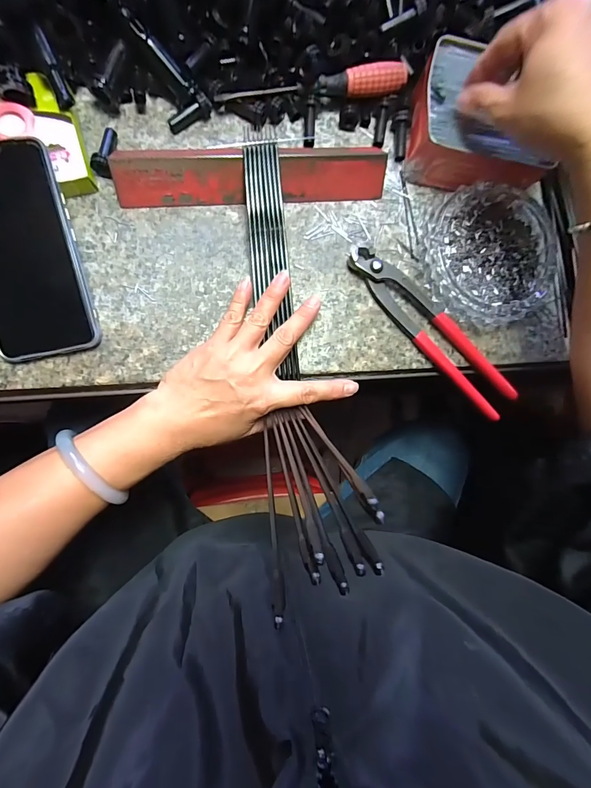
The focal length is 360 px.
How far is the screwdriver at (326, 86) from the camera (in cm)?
30.8
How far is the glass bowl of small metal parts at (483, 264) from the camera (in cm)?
33.2
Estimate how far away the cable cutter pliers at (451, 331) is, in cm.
32.8
